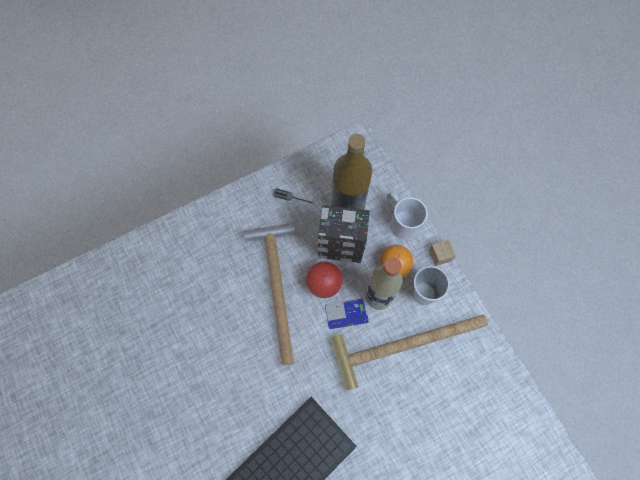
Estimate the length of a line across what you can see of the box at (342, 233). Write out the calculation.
Actual span: about 9.1 cm
Opposite edges: (319, 231), (366, 236)
Span in pixels = sqrt((366 - 319)^2 + (236 - 231)^2) = 47 px
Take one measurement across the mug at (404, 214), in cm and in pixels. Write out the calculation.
Actual span: about 8.6 cm
Opposite edges: (399, 237), (408, 198)
Span in pixels = sqrt((408 - 399)^2 + (237 - 198)^2) = 40 px
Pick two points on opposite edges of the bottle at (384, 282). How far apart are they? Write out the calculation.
Actual span: about 5.8 cm
Opposite edges: (371, 276), (398, 290)
Span in pixels = sqrt((398 - 371)^2 + (290 - 276)^2) = 30 px
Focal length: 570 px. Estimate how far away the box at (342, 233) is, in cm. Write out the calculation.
Distance = focal length * actual span / span in pixels = 570 * 9.1 / 47 = 110.4 cm
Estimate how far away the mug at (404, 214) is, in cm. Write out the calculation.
Distance = focal length * actual span / span in pixels = 570 * 8.6 / 40 = 122.5 cm
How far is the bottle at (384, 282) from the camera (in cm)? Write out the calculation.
Distance = focal length * actual span / span in pixels = 570 * 5.8 / 30 = 110.2 cm
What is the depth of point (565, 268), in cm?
203.5
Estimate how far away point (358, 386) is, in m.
1.142
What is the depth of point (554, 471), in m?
1.112
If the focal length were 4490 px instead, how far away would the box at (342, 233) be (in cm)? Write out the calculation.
Distance = focal length * actual span / span in pixels = 4490 * 9.1 / 47 = 869.3 cm
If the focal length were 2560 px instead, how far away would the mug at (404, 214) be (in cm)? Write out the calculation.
Distance = focal length * actual span / span in pixels = 2560 * 8.6 / 40 = 550.4 cm
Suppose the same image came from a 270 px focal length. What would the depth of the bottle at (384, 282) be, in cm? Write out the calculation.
Distance = focal length * actual span / span in pixels = 270 * 5.8 / 30 = 52.2 cm
